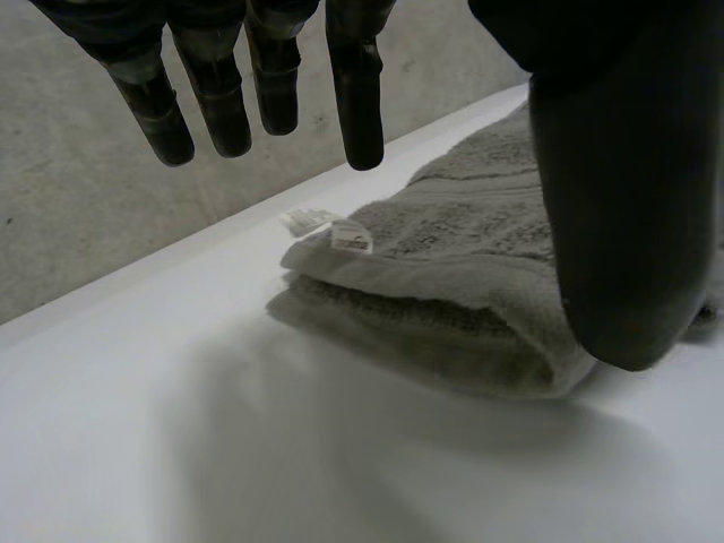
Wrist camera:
1. Give me the depth of pixel (315,88).
around 67.7 centimeters
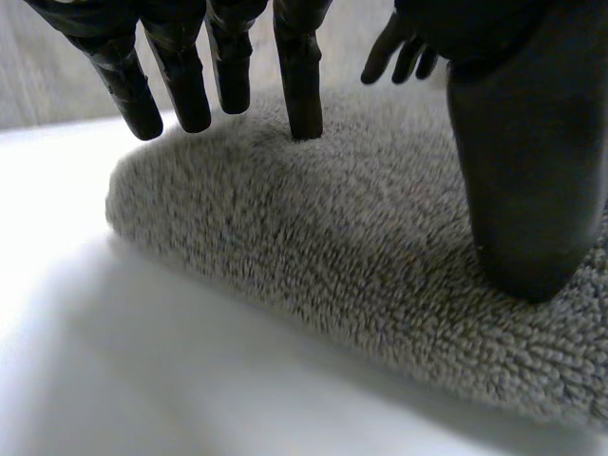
2. Give me the depth of pixel (121,120).
around 58.1 centimeters
